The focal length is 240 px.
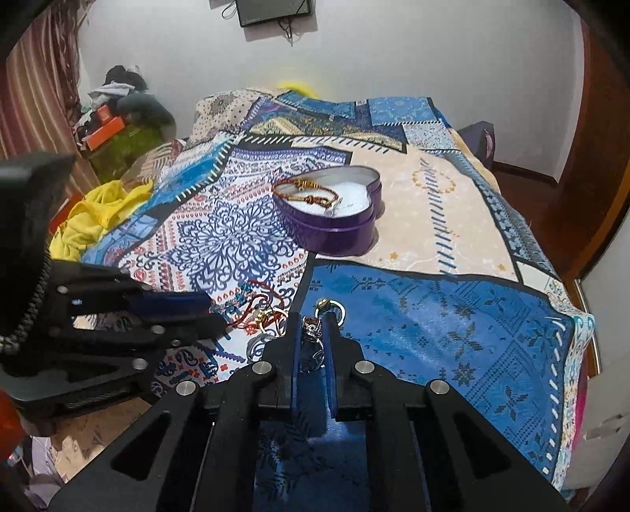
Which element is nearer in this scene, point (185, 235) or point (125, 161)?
point (185, 235)

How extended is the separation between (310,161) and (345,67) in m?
1.24

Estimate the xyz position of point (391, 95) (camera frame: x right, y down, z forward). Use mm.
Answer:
(488, -958, 1114)

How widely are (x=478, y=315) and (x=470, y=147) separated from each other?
1.39 meters

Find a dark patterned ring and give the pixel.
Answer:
(312,327)

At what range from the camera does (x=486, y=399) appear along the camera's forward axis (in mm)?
87

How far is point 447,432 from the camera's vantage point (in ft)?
0.15

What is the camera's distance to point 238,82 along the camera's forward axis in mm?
1174

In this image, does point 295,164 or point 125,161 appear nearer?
point 295,164

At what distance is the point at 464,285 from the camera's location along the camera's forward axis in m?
0.14

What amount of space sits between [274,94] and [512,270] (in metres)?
0.78

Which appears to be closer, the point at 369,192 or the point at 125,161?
the point at 369,192

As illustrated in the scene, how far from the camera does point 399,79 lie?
3.359 feet

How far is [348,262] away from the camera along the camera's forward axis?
0.18m

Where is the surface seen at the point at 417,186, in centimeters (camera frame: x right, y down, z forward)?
(12.2, -8.2, 24.0)

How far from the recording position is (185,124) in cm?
142.0

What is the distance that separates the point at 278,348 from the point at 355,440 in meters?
0.06

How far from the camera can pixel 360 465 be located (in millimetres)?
84
